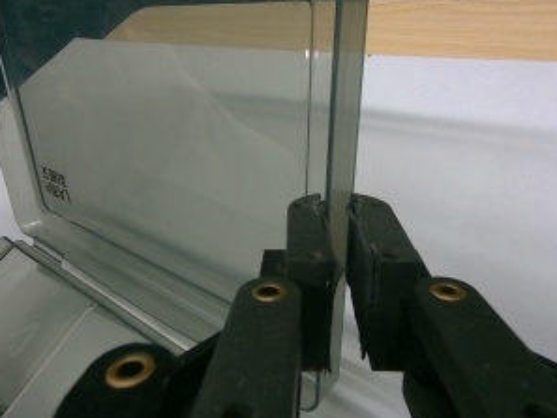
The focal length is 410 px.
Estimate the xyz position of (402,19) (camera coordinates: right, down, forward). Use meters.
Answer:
(0.096, -0.147, 0.308)

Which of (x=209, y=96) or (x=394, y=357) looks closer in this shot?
(x=394, y=357)

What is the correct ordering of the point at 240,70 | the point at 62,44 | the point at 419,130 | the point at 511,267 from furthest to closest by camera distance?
the point at 419,130
the point at 62,44
the point at 511,267
the point at 240,70

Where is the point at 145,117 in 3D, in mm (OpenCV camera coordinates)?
(-52, -36, 162)

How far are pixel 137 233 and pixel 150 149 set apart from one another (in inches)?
1.64

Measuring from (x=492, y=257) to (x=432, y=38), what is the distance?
0.627 feet

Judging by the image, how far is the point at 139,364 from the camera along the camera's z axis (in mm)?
60

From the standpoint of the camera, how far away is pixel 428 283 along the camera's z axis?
71 mm

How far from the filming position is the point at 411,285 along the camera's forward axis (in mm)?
75

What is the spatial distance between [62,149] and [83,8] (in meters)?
0.06

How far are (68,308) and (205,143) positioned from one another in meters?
0.12

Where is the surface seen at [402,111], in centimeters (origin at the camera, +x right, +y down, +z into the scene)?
(6.9, -5.4, 22.1)

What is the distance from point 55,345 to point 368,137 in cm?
18.8

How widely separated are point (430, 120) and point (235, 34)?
0.13 meters

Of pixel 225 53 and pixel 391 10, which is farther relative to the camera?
pixel 391 10

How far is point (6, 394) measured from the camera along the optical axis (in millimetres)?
186

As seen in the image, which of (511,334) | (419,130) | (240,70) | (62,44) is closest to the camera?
(511,334)

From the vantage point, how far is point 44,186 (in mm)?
209

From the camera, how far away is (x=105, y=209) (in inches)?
7.46

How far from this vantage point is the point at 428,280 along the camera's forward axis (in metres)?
0.07

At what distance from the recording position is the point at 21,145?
0.21m

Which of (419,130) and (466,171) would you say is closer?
(466,171)

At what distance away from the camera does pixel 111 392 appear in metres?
0.06
